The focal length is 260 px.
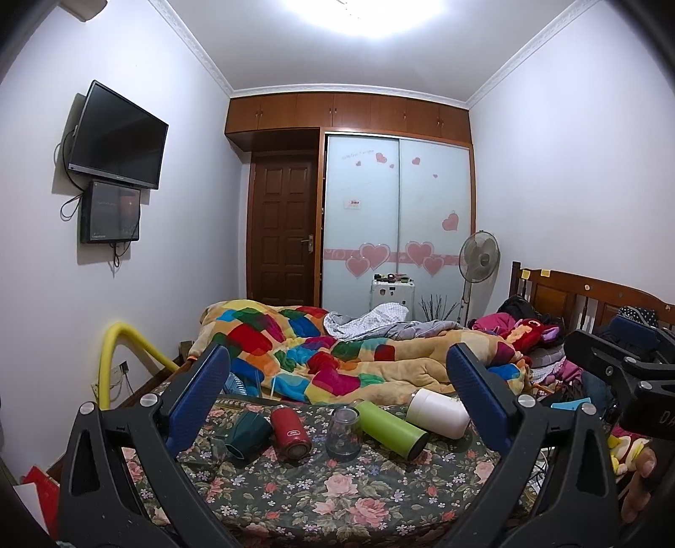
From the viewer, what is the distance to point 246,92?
219.4cm

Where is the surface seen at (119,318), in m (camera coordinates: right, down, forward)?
(-1.227, 0.264, 1.050)

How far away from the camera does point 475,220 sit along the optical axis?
2.38 m

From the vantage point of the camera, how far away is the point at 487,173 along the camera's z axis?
2.08 metres

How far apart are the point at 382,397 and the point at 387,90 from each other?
107.37 inches

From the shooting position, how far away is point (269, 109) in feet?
7.39

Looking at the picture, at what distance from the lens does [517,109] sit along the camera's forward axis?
1388mm

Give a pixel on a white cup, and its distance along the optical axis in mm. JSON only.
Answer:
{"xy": [438, 412], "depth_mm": 446}

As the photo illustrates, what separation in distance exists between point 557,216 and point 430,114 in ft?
5.72

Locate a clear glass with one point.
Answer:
(344, 432)

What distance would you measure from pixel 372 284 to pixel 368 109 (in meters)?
1.76

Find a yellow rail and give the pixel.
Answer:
(107,355)

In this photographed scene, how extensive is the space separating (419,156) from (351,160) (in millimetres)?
687

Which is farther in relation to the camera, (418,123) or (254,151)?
(254,151)

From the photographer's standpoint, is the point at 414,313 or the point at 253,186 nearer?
the point at 414,313

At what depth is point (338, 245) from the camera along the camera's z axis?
2.46 m

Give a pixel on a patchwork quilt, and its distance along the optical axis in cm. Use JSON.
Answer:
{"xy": [321, 354], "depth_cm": 96.6}

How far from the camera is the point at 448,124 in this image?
2263 millimetres

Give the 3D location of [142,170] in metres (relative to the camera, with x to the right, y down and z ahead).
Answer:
(-1.125, -0.582, 1.096)

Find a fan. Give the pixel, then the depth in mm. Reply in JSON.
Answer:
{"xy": [479, 257], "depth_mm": 1890}

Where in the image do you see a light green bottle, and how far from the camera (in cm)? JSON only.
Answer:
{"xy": [390, 427], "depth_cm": 43.0}

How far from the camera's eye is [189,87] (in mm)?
1425

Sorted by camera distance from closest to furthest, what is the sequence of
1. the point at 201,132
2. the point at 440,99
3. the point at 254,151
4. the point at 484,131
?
1. the point at 201,132
2. the point at 484,131
3. the point at 440,99
4. the point at 254,151
